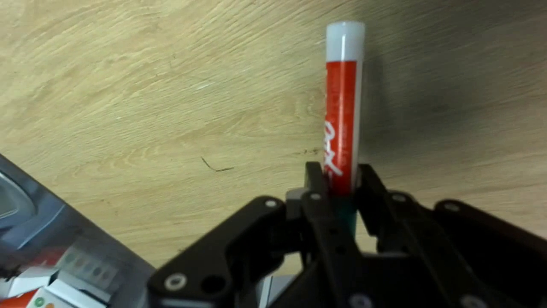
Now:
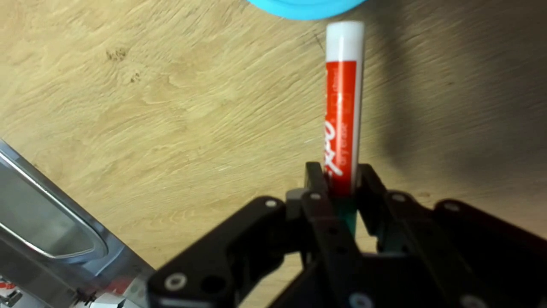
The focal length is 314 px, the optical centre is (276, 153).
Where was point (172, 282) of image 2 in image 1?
on the gripper
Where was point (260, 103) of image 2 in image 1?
out of view
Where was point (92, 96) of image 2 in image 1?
out of view
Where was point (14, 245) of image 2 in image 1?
out of view
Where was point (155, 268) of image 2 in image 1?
[102, 227]
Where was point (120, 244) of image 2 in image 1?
[54, 201]
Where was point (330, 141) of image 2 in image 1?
moved
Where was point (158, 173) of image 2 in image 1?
[113, 97]
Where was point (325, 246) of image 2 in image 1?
on the gripper
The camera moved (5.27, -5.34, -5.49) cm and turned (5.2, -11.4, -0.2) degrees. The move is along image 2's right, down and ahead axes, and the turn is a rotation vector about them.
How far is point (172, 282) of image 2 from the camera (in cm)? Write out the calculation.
In image 1: it moves with the camera, so can't triangulate
Estimated depth ≈ 8.2 cm
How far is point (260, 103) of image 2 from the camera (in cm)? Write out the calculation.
In image 1: out of view, so can't triangulate
Estimated depth ≈ 28.7 cm
